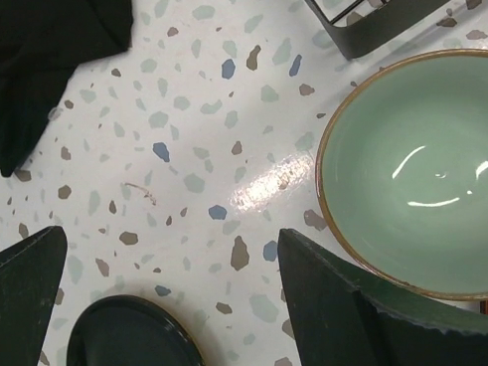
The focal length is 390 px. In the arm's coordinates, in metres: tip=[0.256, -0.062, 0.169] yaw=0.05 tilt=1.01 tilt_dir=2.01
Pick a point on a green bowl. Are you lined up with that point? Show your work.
Green bowl: at (424, 170)
Where the gripper would land if it went straight down: (287, 217)
Error right in the image ≈ 0.088 m
Error up in the image ≈ 0.031 m
Image right, in the arm's axes = (cos(yaw), sin(yaw)) = (cos(0.05), sin(0.05)) = (0.999, 0.050)
Image up, in the arm's axes = (-sin(yaw), cos(yaw)) = (-0.050, 0.999)
Move = error right * image right + error up * image up = 0.088 * (0.999, 0.050) + 0.031 * (-0.050, 0.999) = (0.086, 0.035) m
Goal = tip + move = (0.256, -0.062) + (0.086, 0.035) = (0.342, -0.027) m
Distance to move = sqrt(0.086^2 + 0.035^2) = 0.093 m
Lined up (within 0.02 m)? 0.093 >= 0.02, so no
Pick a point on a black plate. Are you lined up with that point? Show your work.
Black plate: at (141, 359)
Where the gripper would land if it went straight down: (287, 217)
Error right in the image ≈ -0.122 m
Error up in the image ≈ -0.123 m
Image right, in the arm's axes = (cos(yaw), sin(yaw)) = (cos(0.05), sin(0.05)) = (0.999, 0.050)
Image up, in the arm's axes = (-sin(yaw), cos(yaw)) = (-0.050, 0.999)
Move = error right * image right + error up * image up = -0.122 * (0.999, 0.050) + (-0.123) * (-0.050, 0.999) = (-0.116, -0.129) m
Goal = tip + move = (0.256, -0.062) + (-0.116, -0.129) = (0.140, -0.191) m
Distance to move = sqrt((-0.116)^2 + (-0.129)^2) = 0.173 m
Lined up (within 0.02 m)? 0.173 >= 0.02, so no
